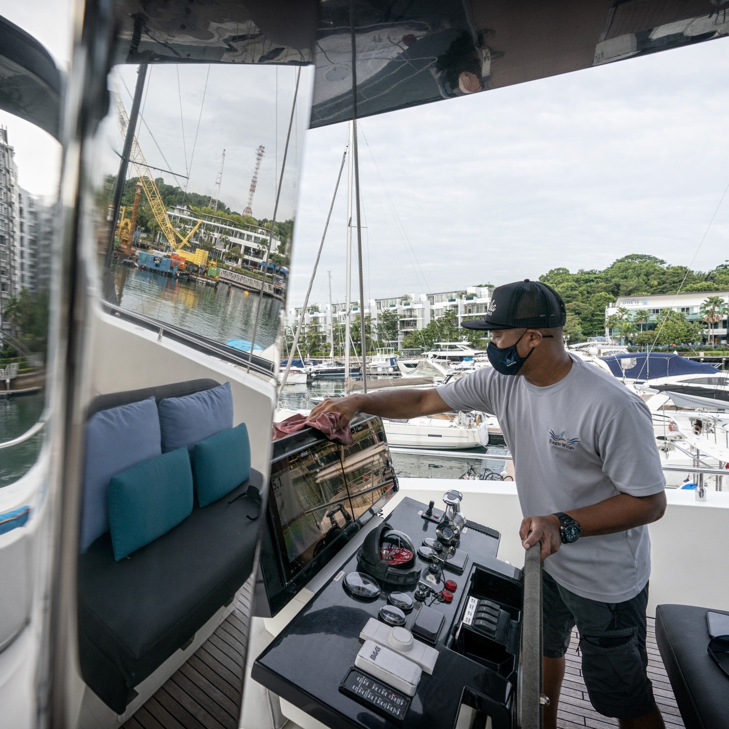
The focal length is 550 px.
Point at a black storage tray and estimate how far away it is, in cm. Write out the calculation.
Pixel: (479, 638)
Edges: (489, 669), (499, 563)
Size in the image = sqrt((499 - 489)^2 + (669 - 563)^2) = 106 px
Actual size ≈ 28.1 cm
Depth = focal length * actual size / size in the image = 550 * 28.1 / 106 = 145.8 cm
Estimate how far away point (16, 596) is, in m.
0.290
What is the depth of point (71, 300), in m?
0.282
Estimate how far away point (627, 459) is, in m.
1.926
